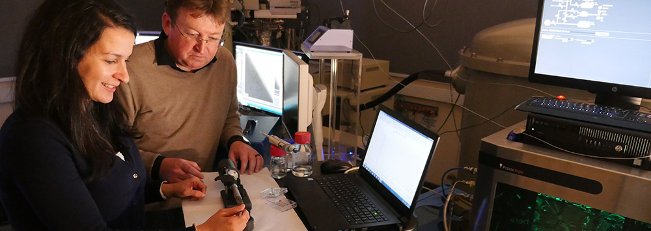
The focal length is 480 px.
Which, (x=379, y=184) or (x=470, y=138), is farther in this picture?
(x=470, y=138)

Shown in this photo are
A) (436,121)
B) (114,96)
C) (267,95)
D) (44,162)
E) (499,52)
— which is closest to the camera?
(44,162)

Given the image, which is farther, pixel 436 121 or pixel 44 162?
pixel 436 121

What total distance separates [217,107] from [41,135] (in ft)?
2.55

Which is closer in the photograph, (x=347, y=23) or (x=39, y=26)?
(x=39, y=26)

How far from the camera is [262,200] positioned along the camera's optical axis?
130 cm

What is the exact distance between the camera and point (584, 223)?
3.76 ft

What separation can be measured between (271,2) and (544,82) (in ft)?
5.72

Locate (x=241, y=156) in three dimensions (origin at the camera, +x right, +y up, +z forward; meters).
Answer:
(-0.27, -0.13, 1.55)

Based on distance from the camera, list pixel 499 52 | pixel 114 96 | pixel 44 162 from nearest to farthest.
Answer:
pixel 44 162, pixel 114 96, pixel 499 52

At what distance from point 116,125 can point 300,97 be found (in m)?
0.52

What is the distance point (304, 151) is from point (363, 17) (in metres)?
1.94

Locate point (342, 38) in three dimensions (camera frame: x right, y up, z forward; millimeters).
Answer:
(61, 273, 1687)

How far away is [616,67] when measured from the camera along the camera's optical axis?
1.16 metres

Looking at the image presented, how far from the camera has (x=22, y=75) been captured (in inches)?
38.1

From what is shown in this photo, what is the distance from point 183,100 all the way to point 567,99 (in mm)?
1183

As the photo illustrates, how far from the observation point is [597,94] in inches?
49.6

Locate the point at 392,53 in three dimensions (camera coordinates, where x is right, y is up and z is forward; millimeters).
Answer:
(442, 414, 3170)

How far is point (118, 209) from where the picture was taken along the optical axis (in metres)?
1.15

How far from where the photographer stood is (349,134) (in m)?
1.82

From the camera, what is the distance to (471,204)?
1.37 m

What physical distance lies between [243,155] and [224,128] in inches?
10.2

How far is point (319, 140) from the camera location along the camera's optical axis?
5.64 feet
